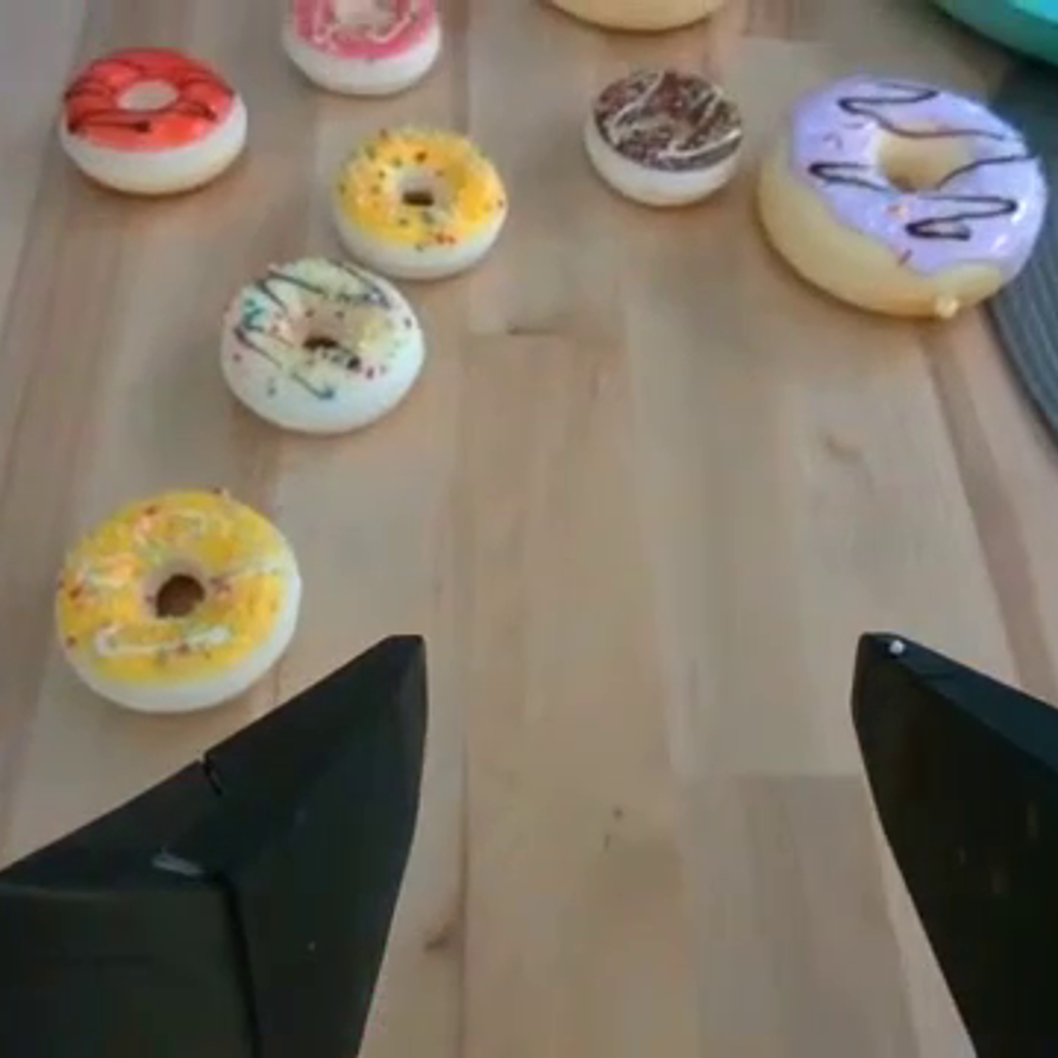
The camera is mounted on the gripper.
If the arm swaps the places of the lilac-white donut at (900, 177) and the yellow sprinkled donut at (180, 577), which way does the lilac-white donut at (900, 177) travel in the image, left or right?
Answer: left
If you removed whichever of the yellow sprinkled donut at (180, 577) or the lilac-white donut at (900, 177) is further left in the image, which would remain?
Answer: the lilac-white donut
